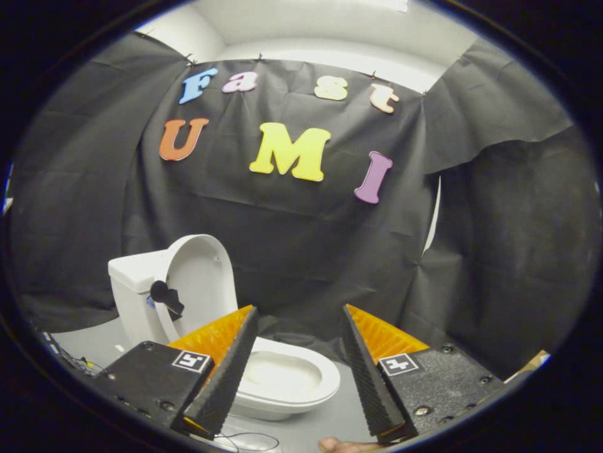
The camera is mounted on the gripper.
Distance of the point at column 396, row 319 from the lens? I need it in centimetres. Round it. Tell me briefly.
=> From the lens, the point at column 396, row 319 is about 96 cm away.
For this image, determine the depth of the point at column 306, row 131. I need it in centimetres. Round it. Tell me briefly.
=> Along the camera's viewing axis, the point at column 306, row 131 is 96 cm out.
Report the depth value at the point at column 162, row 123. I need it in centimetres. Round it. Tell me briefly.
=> Along the camera's viewing axis, the point at column 162, row 123 is 91 cm out.
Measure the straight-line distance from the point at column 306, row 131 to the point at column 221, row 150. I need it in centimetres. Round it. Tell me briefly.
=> Straight-line distance, the point at column 306, row 131 to the point at column 221, row 150: 48 cm.
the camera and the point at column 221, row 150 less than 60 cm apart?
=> No
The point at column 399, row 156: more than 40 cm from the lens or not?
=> Yes
